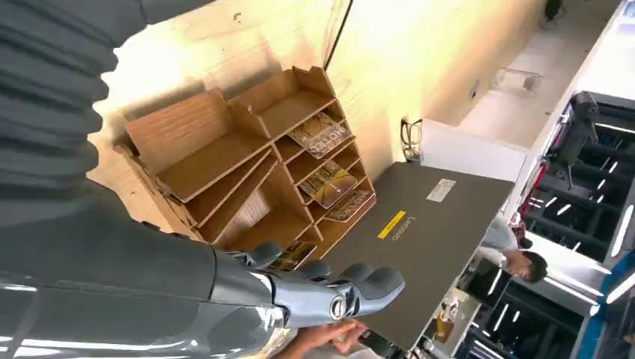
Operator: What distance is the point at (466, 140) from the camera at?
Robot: approximately 62.5 centimetres
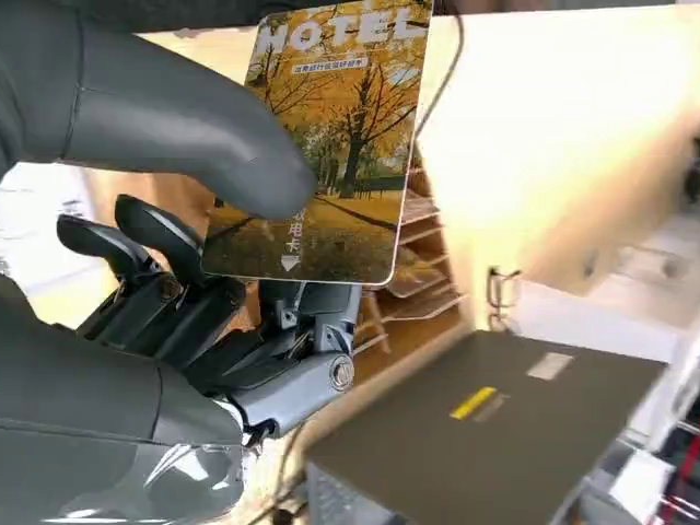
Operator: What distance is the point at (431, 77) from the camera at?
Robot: approximately 49.3 centimetres
